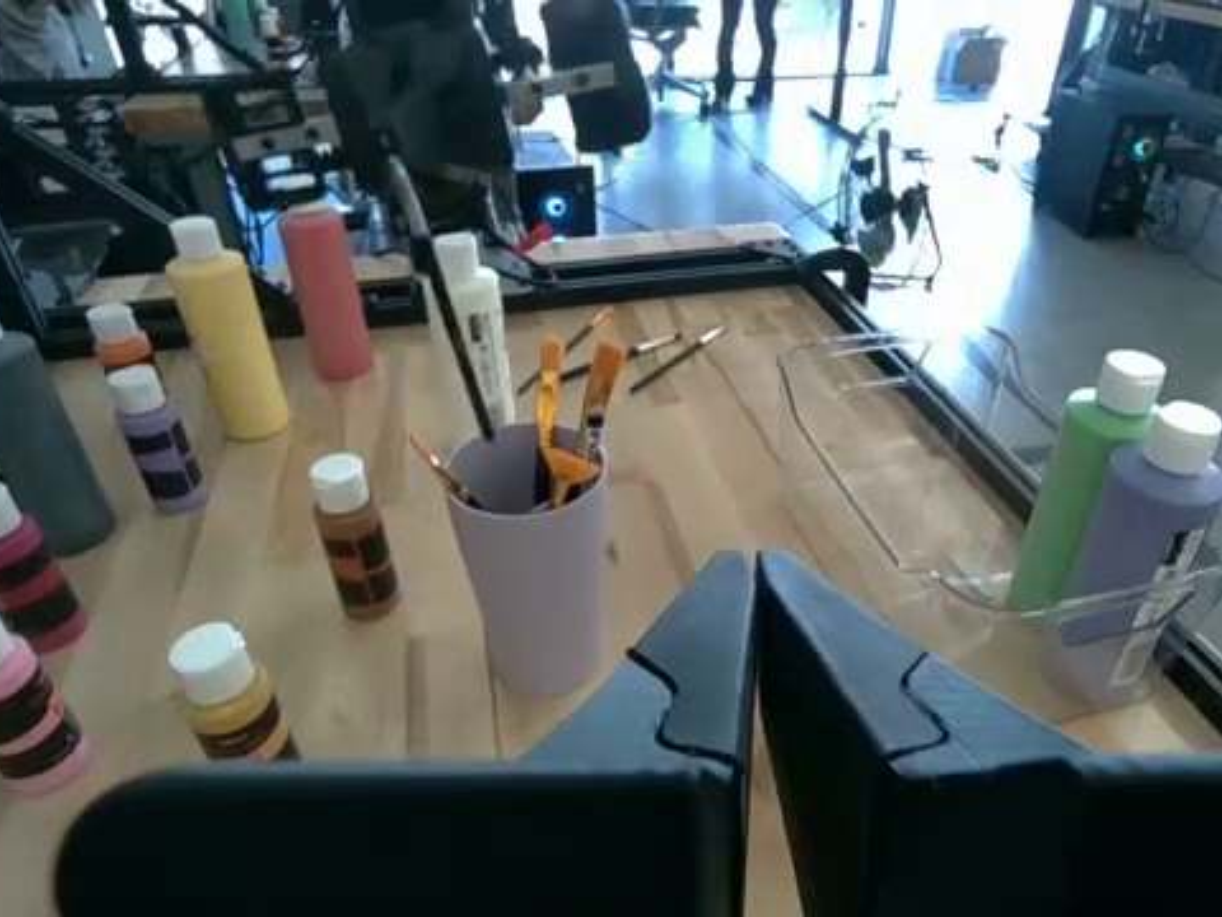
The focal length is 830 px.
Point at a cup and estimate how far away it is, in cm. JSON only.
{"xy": [533, 551], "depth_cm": 37.8}
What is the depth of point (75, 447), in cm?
49.8
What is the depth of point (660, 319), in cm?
80.5
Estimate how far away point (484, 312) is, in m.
0.53
